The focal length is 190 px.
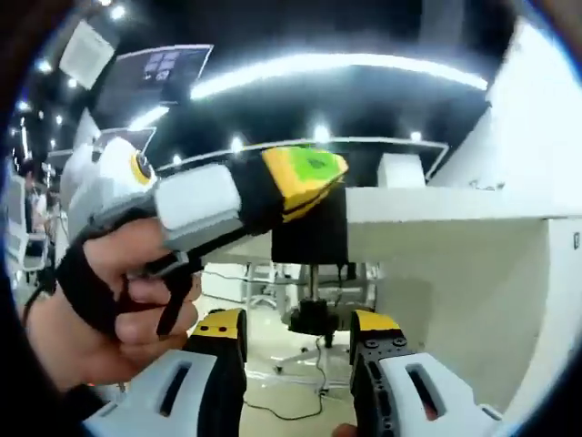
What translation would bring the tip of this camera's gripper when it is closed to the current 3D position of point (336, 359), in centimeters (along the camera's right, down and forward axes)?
(21.9, 85.8, 86.7)

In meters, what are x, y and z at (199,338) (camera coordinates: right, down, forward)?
(-0.045, 0.053, 0.065)

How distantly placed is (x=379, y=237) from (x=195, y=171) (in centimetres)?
15.4

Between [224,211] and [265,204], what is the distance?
0.056 ft

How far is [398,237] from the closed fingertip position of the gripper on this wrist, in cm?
9.7

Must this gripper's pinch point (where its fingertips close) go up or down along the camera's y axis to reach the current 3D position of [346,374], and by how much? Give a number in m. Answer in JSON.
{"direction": "down", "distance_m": 0.878}

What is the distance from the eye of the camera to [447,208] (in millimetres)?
109

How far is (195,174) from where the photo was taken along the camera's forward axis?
65 millimetres

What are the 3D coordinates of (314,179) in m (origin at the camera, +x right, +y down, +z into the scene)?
(0.006, -0.018, 0.089)

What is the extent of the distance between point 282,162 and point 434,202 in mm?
107

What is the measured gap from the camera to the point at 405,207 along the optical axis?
4.56 inches

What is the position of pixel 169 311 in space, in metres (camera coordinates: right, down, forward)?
(-0.069, 0.049, 0.075)

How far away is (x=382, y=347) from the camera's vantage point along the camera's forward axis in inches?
2.43

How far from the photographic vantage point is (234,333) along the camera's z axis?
73 mm

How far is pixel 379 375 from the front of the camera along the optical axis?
4.5 cm

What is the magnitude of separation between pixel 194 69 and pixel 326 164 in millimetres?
907

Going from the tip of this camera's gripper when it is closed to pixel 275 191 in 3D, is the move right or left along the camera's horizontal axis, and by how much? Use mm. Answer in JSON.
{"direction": "left", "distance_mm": 22}

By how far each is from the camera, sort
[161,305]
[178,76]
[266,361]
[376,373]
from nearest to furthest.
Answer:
1. [376,373]
2. [161,305]
3. [178,76]
4. [266,361]

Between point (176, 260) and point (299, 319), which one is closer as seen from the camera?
point (176, 260)

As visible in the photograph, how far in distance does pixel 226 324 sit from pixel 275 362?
1334mm

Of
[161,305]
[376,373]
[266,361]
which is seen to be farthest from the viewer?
[266,361]

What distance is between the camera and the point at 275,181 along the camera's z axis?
8.1 cm

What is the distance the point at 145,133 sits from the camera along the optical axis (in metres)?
0.540

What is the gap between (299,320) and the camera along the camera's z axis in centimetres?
12.6

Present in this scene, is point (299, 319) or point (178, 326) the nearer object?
point (178, 326)

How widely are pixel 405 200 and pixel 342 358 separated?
1306mm

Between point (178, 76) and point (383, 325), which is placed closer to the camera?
point (383, 325)
